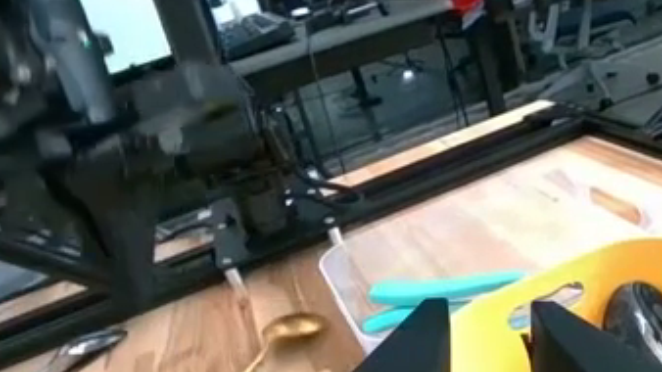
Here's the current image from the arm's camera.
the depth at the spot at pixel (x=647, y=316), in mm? Its depth is about 300mm.
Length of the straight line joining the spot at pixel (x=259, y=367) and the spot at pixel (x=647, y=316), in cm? They're about 29.3cm apart.
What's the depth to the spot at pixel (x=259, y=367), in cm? 48.8cm or so.
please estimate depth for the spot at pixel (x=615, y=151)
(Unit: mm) 625mm, roughly.
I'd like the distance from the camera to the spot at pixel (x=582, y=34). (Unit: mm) It's about 3179mm away.
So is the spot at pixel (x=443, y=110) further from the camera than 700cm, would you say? No.
